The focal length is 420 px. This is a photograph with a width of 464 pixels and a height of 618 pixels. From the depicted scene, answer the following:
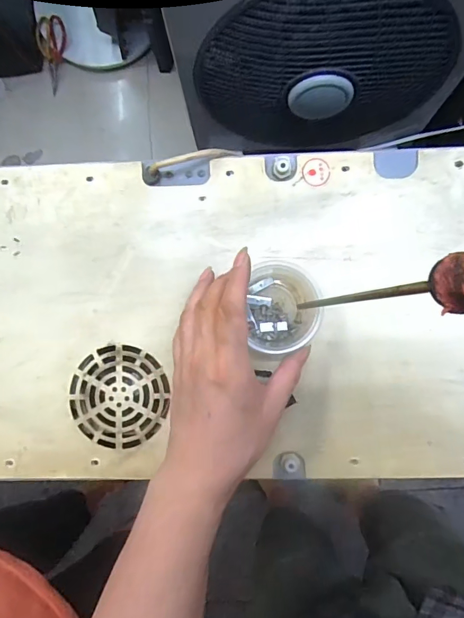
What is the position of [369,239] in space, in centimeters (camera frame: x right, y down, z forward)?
(12.9, -6.5, 39.2)

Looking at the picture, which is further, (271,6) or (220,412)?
(271,6)

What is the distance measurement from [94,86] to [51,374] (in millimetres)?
1039

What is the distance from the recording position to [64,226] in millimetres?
409

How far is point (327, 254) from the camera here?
39.4cm

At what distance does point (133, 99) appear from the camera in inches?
46.10

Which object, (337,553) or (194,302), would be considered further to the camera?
(337,553)

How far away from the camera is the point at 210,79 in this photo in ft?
1.75

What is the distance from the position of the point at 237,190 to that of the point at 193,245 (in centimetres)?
6.7

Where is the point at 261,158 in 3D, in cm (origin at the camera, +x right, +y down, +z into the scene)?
(2.8, -14.3, 39.8)

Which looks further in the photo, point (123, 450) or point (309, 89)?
point (309, 89)

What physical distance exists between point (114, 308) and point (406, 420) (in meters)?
0.30

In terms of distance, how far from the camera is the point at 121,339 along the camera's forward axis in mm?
406

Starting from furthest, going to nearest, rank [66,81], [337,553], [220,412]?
1. [66,81]
2. [337,553]
3. [220,412]

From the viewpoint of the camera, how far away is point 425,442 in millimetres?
384

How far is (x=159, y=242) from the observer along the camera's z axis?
15.80 inches

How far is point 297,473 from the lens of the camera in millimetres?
386

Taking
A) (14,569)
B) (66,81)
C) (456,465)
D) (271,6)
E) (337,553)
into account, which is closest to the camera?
(456,465)

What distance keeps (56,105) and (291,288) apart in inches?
44.15

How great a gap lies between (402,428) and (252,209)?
0.811ft

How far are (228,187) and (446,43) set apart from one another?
319mm

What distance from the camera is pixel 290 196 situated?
1.303 feet

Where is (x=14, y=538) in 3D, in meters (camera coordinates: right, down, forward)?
(-0.417, 0.439, 0.802)
